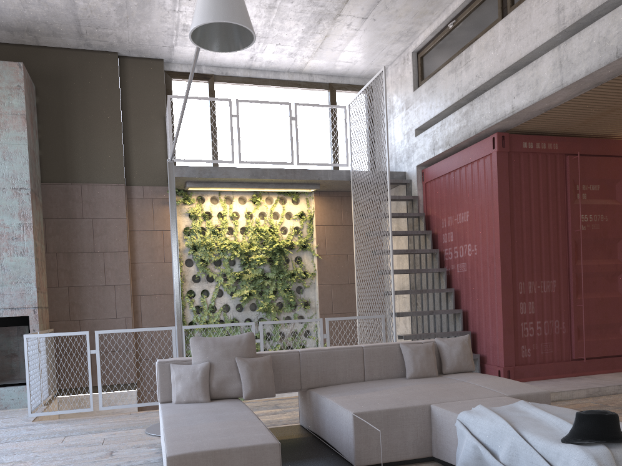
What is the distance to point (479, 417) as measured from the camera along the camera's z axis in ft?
10.8

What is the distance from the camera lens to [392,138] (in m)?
9.57

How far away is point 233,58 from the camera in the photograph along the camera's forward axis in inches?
362

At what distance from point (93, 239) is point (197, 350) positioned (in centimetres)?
453

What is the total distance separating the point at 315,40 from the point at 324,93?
1.32 meters

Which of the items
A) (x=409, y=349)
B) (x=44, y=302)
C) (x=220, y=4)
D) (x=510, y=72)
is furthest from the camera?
(x=44, y=302)

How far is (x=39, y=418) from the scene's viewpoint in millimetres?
6471

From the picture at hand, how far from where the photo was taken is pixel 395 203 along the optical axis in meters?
9.42

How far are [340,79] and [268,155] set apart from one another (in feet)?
6.24

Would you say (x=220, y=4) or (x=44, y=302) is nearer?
(x=220, y=4)

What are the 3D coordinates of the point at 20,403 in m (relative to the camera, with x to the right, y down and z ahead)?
(-3.83, 2.23, 6.97)

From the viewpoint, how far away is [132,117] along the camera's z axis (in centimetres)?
882

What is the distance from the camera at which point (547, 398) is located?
419 centimetres

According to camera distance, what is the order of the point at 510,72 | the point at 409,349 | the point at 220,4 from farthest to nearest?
the point at 510,72 → the point at 409,349 → the point at 220,4

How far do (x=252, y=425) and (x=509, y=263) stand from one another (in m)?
4.48

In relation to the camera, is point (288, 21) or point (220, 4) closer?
point (220, 4)

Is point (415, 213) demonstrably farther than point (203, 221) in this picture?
No

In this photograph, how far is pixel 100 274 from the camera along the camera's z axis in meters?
8.23

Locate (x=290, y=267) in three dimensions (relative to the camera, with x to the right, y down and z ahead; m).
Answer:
(-0.36, 0.59, 9.34)

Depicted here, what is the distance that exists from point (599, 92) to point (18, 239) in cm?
711

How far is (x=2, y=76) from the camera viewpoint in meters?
7.50

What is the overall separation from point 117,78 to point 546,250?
6.66 m

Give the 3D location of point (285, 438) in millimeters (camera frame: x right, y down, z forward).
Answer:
(-221, 1782, 4574)
